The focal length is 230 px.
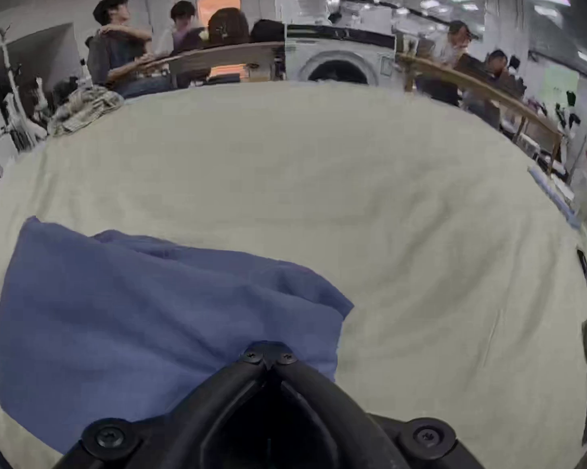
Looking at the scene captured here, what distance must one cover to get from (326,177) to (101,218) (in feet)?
0.810

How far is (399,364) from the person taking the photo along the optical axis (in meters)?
0.110

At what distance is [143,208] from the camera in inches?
7.66

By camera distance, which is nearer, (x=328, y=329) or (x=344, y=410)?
(x=344, y=410)

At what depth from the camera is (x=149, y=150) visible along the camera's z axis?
0.956 ft

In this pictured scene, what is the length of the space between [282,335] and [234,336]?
0.97 inches

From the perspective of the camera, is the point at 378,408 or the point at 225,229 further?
the point at 225,229

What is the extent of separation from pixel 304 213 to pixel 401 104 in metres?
0.560

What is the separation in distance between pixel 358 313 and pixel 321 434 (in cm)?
8.9

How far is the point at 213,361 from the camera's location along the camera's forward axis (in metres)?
0.104

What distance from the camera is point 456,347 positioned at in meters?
0.114

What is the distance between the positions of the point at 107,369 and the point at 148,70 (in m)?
1.806

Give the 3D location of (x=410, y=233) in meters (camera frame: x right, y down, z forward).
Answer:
(0.101, -0.002, 0.182)

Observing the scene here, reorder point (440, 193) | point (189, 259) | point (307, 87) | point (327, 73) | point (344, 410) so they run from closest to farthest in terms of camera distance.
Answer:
point (344, 410) → point (189, 259) → point (440, 193) → point (307, 87) → point (327, 73)

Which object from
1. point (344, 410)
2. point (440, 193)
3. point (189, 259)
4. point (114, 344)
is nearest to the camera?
point (344, 410)

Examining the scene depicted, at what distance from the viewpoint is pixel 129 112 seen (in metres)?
0.531

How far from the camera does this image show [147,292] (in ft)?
0.366

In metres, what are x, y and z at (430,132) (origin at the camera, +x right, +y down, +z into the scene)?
(0.273, -0.199, 0.376)

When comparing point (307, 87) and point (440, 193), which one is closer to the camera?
point (440, 193)

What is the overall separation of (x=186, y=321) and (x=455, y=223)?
24.5 cm

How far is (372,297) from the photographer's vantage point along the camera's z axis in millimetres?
141

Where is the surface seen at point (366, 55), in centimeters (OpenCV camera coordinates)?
(40.7, -93.5, 93.2)

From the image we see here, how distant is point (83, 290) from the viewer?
9.8cm
